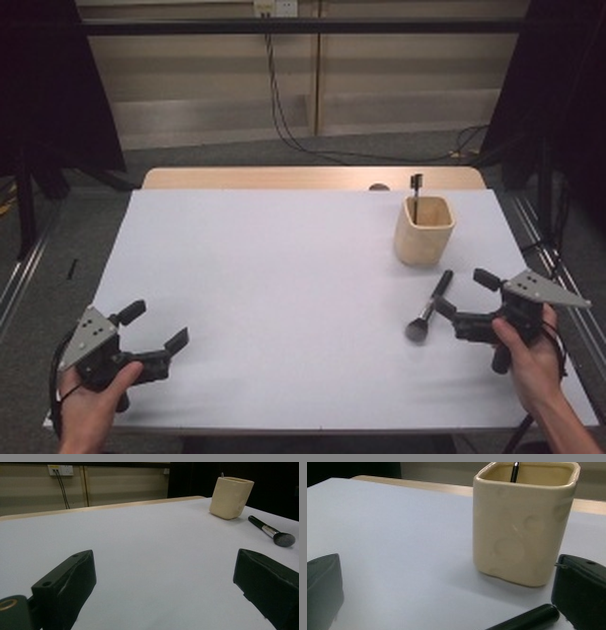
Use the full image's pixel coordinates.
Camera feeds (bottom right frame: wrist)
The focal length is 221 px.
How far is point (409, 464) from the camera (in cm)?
172.2
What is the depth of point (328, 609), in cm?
7.8
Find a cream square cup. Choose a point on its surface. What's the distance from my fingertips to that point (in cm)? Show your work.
Where the fingertips would meet: pixel (444, 559), depth ≈ 11.2 cm
Cream square cup: pixel (523, 522), depth ≈ 18.5 cm
Ahead = object depth − fingertip depth = 18.5 − 11.2 = 7.3 cm
Right of the fingertips ≈ 7.2 cm
Down from the fingertips ≈ -2.7 cm
Distance = √(ahead² + right² + down²) = √(7.3² + 7.2² + (-2.7)²) = 10.6 cm
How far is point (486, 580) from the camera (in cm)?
24.2
